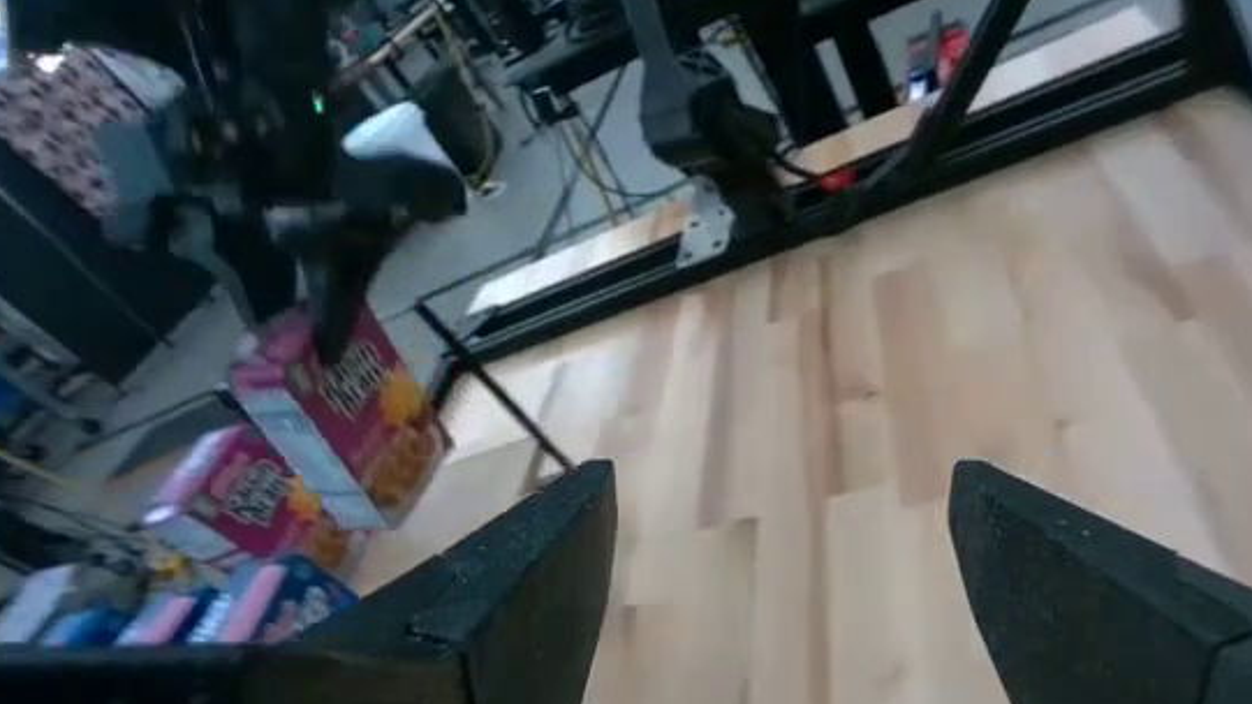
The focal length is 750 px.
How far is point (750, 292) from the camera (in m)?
0.64
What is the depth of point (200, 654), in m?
0.04
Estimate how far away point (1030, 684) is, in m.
0.08
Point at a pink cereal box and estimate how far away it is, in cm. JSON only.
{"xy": [230, 515], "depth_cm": 47.6}
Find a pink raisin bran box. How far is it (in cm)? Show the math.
Location: (343, 413)
Opposite edges: (276, 318), (413, 502)
Span in pixels = sqrt((413 - 276)^2 + (502 - 318)^2) = 229 px
True span: about 12.6 cm
Depth = focal length * true span / span in pixels = 750 * 12.6 / 229 = 41.3 cm
